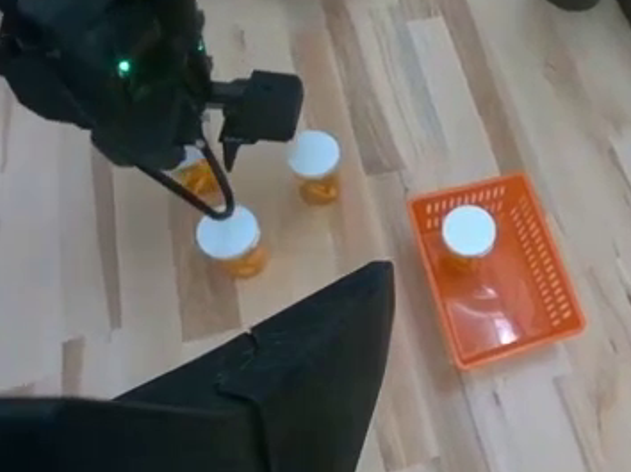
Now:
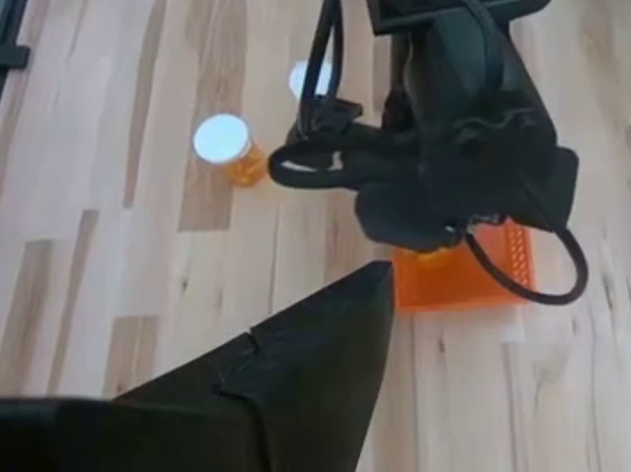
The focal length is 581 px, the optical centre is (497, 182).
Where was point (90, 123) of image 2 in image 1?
[47, 243]
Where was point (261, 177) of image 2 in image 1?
[264, 260]
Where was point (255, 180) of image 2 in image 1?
[261, 267]
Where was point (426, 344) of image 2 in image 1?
[482, 397]
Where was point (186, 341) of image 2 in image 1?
hidden
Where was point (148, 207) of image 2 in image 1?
[142, 323]
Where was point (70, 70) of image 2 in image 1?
[7, 187]
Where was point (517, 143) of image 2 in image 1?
moved
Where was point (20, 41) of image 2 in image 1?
out of view
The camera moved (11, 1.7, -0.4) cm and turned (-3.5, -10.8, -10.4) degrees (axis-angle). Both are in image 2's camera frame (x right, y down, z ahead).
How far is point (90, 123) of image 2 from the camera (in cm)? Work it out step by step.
In image 1: (47, 243)
Lens distortion: too large to triangulate
Estimated depth ≈ 55.9 cm
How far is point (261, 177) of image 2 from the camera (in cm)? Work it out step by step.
In image 1: (264, 260)
Lens distortion: small
With the camera's turn undone = (264, 260) rotated by (3.5, 10.8, 10.4) degrees = (377, 190)
Disparity in x = 377 - 261 = 116 px
Pixels from centre = 377 - 497 = -120 px
Depth = (focal length · move right - pixels from centre · move ahead) / disparity = (581 · 11 - (-120) · (-0.4)) / 116 = (6391 - 48) / 116 = 6343 / 116 = 54.7 cm
